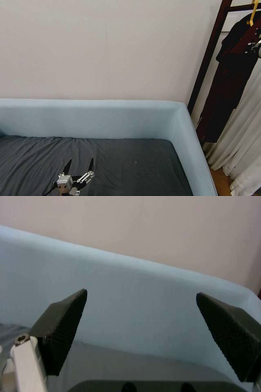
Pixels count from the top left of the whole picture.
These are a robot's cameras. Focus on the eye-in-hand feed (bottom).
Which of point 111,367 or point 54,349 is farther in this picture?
point 111,367

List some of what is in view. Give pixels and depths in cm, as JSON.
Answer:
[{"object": "backrest", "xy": [134, 302], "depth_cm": 36.3}]

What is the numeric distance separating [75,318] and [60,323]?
0.019m

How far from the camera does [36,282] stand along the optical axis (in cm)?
35.7

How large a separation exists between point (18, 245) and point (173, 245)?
47.3 centimetres

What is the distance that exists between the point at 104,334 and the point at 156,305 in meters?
0.165

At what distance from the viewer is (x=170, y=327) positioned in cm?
38.0

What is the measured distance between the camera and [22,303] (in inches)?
14.69

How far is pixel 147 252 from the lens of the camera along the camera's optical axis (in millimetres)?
492

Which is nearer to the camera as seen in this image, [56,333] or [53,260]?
[56,333]

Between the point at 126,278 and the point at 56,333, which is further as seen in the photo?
the point at 126,278

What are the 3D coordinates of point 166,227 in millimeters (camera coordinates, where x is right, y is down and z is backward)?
(132, -180, -466)

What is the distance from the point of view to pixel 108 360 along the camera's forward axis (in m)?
0.398

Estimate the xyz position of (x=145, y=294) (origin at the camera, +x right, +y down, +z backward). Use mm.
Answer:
(43, -1, -357)

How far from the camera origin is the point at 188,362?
416 mm

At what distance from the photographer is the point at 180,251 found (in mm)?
482

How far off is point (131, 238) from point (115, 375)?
0.349 meters

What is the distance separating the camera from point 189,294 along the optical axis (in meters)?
0.354
